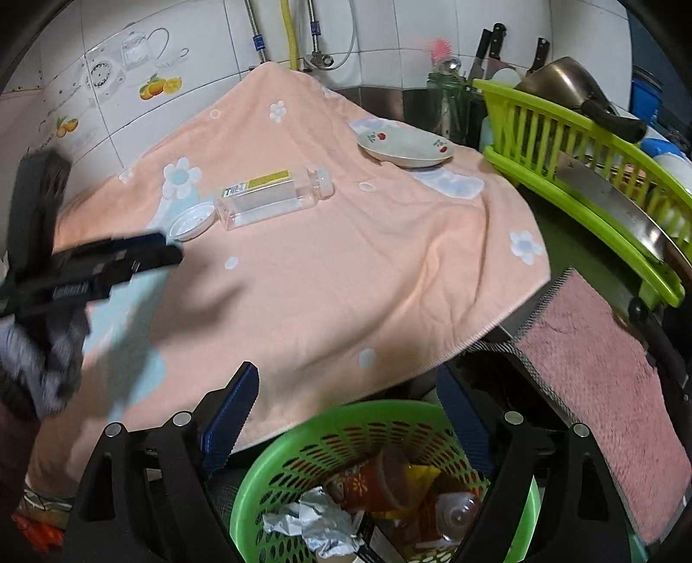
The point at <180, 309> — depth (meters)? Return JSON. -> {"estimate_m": 0.269}
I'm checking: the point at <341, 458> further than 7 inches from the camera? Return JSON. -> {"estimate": true}
